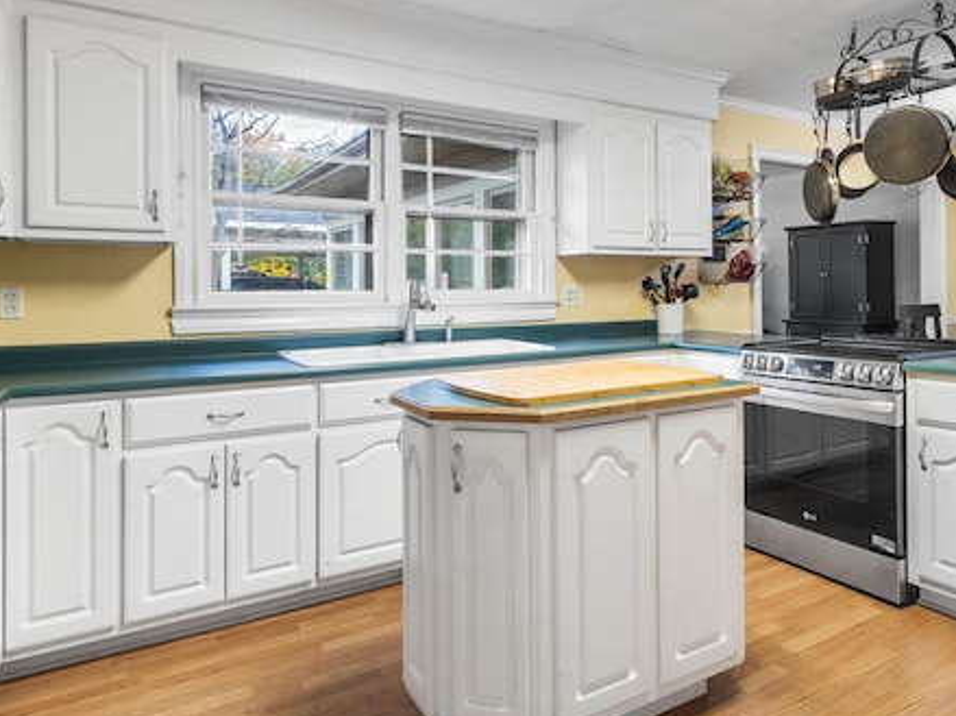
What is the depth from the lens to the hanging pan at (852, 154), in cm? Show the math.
Opposite edges: (851, 112), (872, 189)
Actual size across the view ≈ 33.8 cm
Apparent size = √((872 - 851)² + (189 - 112)²) = 80 px
Focal length ≈ 730 px
Distance from the camera = focal length · actual size / apparent size = 730 · 33.8 / 80 = 308.4 cm
